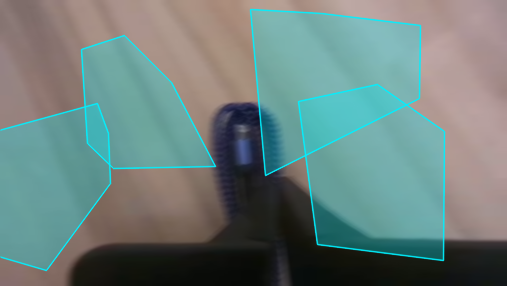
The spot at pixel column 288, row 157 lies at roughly 12.8 centimeters from the camera.
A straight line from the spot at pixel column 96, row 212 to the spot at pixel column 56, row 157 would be 3.4 centimeters long.
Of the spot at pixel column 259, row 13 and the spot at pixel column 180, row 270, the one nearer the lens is the spot at pixel column 180, row 270.
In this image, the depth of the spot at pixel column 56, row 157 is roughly 12.5 centimeters.
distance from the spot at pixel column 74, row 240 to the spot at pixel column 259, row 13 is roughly 14.8 centimeters
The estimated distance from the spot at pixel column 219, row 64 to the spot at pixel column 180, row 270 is 11.9 centimeters.
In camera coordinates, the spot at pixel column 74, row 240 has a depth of 11.7 centimeters.
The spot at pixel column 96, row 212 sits 12.0 centimeters from the camera.
